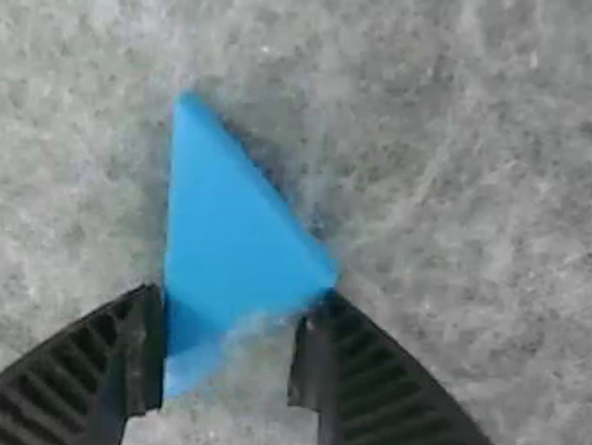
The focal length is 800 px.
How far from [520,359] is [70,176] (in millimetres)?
76

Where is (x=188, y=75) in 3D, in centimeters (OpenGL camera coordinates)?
(-1.5, 2.1, -11.3)

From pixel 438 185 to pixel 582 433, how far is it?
0.050 m

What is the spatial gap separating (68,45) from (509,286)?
7.6 cm

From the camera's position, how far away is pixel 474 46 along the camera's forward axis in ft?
0.378

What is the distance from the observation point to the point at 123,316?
116mm

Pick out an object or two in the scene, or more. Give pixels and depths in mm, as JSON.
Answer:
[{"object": "small blue triangle", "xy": [229, 233], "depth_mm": 111}]

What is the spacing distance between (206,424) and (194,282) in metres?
0.031

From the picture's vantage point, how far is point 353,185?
12.0 centimetres

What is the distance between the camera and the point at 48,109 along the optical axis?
11.3 cm

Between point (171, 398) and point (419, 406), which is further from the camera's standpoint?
point (171, 398)

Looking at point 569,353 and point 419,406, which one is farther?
point 569,353

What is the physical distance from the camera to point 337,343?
0.378 feet

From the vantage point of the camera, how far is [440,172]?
0.397ft

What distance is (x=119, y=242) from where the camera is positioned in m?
0.120

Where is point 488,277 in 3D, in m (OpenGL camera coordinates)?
(0.029, -0.008, -0.127)

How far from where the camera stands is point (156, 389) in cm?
11.8
